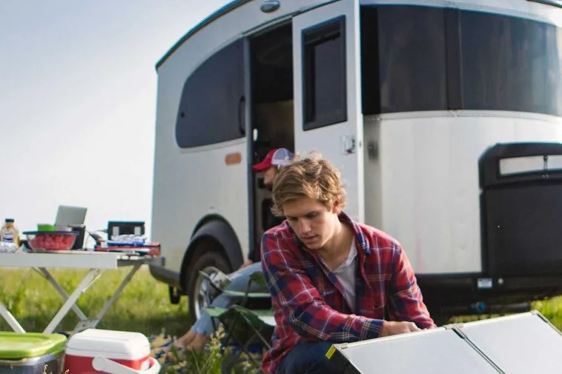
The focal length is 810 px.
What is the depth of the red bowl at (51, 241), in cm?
498.8
